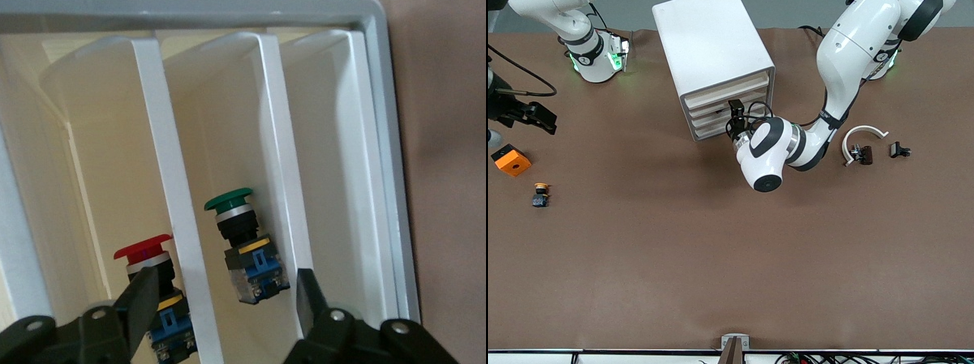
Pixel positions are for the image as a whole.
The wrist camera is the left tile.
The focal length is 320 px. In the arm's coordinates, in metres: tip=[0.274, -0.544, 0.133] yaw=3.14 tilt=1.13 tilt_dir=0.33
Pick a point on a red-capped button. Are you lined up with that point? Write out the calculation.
Red-capped button: at (145, 251)
Going straight down, the gripper lands at: (226, 291)
Error right in the picture ≈ -0.057 m
Error up in the picture ≈ 0.000 m
Picture right, in the arm's axes = (cos(yaw), sin(yaw)) = (cos(3.14), sin(3.14)) = (-1.000, 0.002)
Picture up, in the arm's axes = (-sin(yaw), cos(yaw)) = (-0.002, -1.000)
Move = error right × picture right + error up × picture up = -0.057 × (-1.000, 0.002) + 0.000 × (-0.002, -1.000) = (0.057, 0.000) m
New position = tip + move = (0.274, -0.544) + (0.057, 0.000) = (0.331, -0.544) m
Length of the move = √(0.057² + 0.000²) = 0.057 m
Lined up (within 0.02 m)? 0.057 ≥ 0.02, so no
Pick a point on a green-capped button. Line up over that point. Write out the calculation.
Green-capped button: at (231, 203)
Going straight down, the gripper lands at: (226, 291)
Error right in the picture ≈ -0.066 m
Error up in the picture ≈ 0.013 m
Picture right, in the arm's axes = (cos(yaw), sin(yaw)) = (cos(3.14), sin(3.14)) = (-1.000, 0.002)
Picture up, in the arm's axes = (-sin(yaw), cos(yaw)) = (-0.002, -1.000)
Move = error right × picture right + error up × picture up = -0.066 × (-1.000, 0.002) + 0.013 × (-0.002, -1.000) = (0.066, -0.013) m
New position = tip + move = (0.274, -0.544) + (0.066, -0.013) = (0.340, -0.557) m
Length of the move = √(0.066² + (-0.013)²) = 0.067 m
Lined up before moving (within 0.02 m)? 0.067 ≥ 0.02, so no
